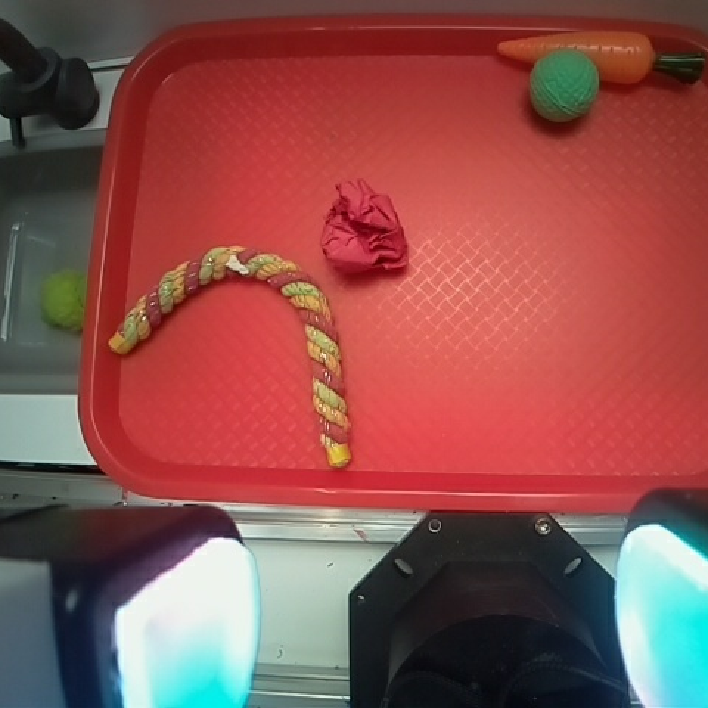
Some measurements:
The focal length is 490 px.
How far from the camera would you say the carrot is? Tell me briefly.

Close to 290 mm.

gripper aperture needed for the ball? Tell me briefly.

Just about 42 mm.

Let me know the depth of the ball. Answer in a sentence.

It's 283 mm away.

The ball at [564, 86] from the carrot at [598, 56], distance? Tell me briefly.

About 35 mm apart.

